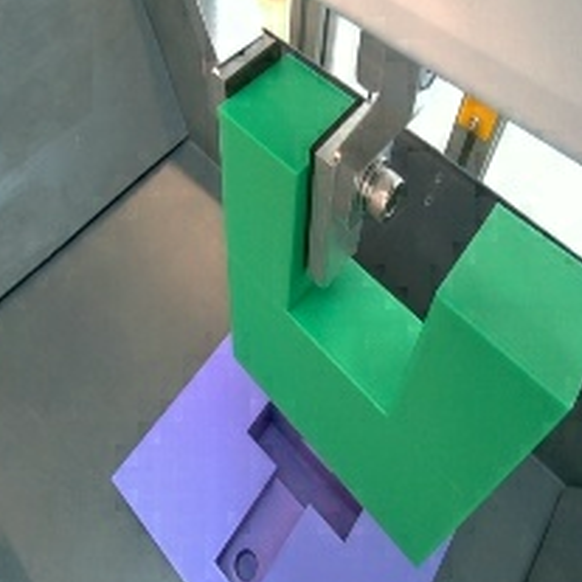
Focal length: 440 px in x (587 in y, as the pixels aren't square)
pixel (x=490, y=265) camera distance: 10 cm.
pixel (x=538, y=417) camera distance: 9 cm.
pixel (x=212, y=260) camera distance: 52 cm.
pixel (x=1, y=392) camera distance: 43 cm.
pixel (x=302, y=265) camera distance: 14 cm.
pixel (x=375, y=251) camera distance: 52 cm.
